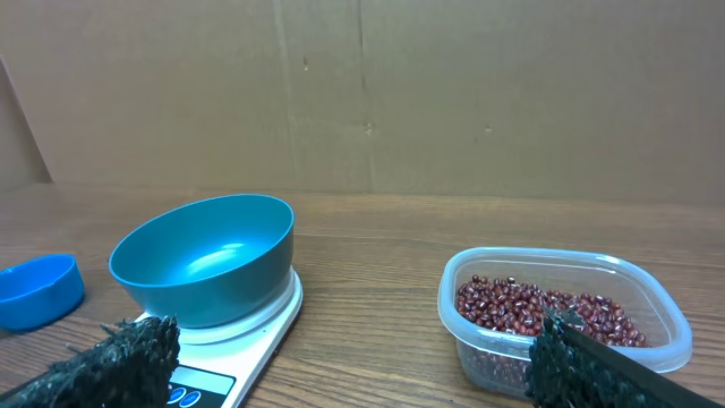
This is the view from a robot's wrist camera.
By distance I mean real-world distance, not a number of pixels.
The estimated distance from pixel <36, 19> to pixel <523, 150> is 95 centimeters.
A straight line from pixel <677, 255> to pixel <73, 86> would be 107 centimeters long.
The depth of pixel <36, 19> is 72 centimeters.
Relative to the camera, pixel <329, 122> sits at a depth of 64 centimeters.
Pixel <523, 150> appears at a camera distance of 56 centimeters.
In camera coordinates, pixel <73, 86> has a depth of 76 centimeters.
